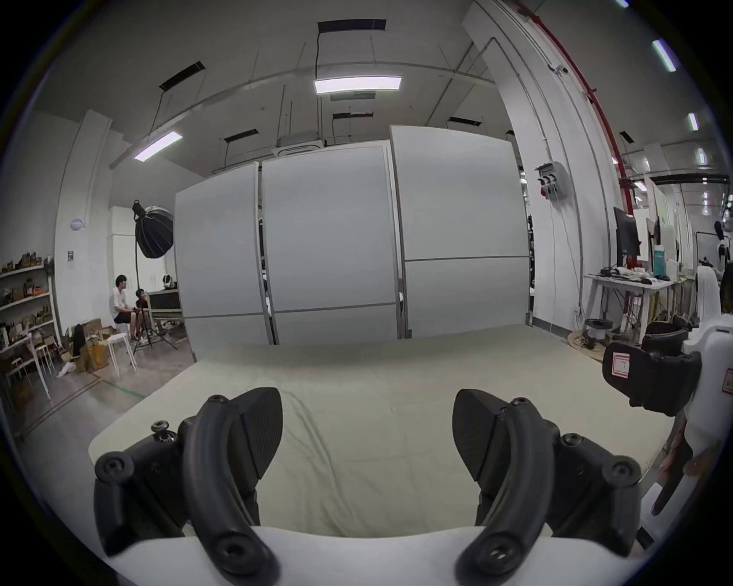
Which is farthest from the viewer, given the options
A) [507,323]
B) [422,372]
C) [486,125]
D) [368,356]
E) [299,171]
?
[486,125]

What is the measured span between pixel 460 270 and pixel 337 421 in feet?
4.551

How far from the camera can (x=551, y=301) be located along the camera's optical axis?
189.8 centimetres

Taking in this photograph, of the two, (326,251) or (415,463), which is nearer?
(415,463)

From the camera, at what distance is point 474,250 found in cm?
154.0

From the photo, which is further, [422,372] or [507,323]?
[507,323]

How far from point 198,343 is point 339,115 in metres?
6.737

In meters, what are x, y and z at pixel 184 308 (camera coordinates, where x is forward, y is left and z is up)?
(1.573, 1.712, -0.141)

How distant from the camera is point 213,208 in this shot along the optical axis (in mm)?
1439

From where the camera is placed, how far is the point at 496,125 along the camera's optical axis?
4934 millimetres

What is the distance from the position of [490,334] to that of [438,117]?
7013 mm

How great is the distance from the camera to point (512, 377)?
662 mm

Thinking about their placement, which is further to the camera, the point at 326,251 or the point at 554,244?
the point at 554,244

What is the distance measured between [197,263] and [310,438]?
1.783 m

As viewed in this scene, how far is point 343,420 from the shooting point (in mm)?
580

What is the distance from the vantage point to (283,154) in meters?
3.682

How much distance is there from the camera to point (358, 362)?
970 mm

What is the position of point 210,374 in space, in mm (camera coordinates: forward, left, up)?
(827, 757, -393)

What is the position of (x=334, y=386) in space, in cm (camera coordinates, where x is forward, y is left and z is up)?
(77.5, 12.4, -35.4)

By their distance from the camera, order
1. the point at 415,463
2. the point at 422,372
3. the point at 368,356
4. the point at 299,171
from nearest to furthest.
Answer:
1. the point at 415,463
2. the point at 422,372
3. the point at 368,356
4. the point at 299,171

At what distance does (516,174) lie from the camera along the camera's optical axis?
57.44 inches

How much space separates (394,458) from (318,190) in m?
1.623

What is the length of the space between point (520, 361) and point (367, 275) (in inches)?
44.52
